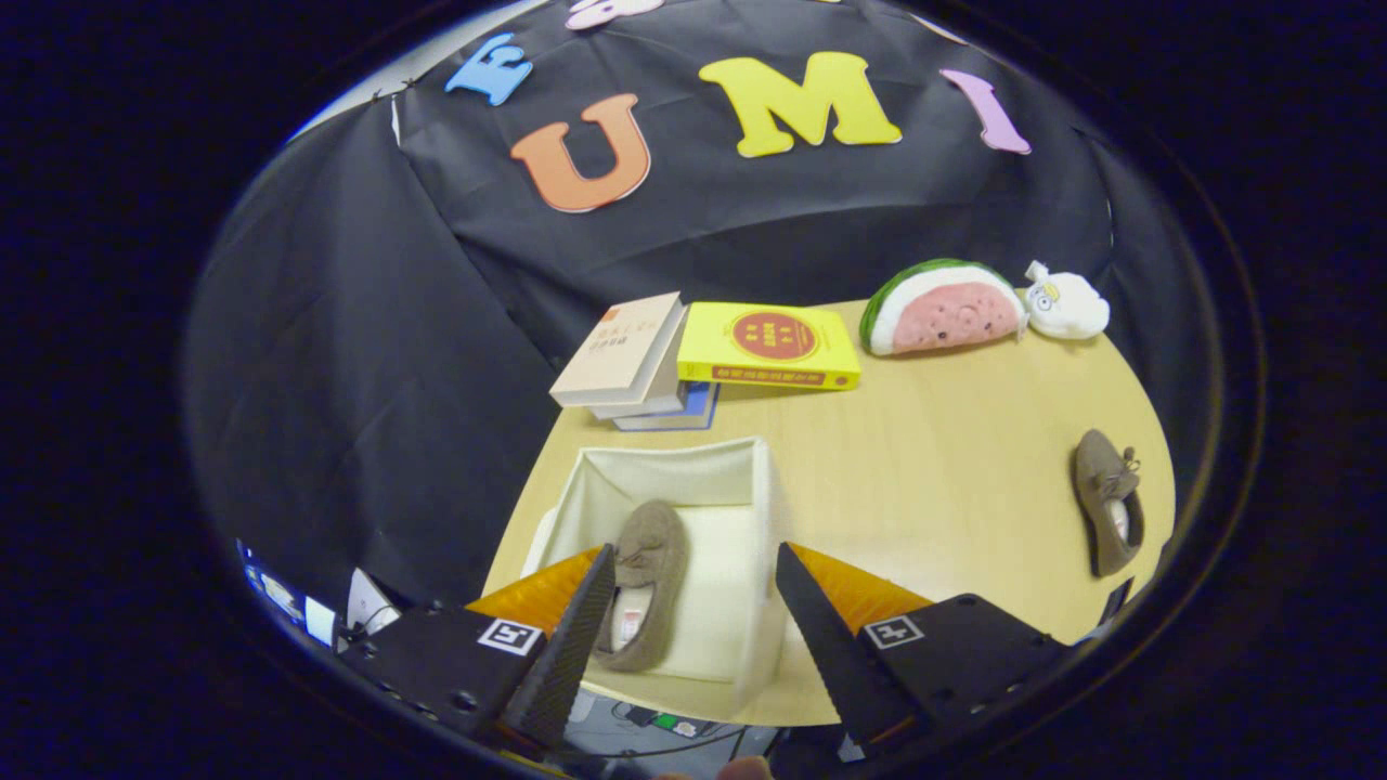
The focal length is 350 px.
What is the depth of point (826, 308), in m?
0.665
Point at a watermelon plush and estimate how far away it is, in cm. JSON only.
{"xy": [946, 304], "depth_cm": 41.2}
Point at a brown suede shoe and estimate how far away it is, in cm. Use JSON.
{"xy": [652, 545], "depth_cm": 34.1}
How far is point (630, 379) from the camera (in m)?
0.488
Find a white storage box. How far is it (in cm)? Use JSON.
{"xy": [720, 483], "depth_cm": 34.1}
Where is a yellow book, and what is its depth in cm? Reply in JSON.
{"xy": [753, 345], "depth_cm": 50.7}
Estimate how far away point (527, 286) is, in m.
0.850
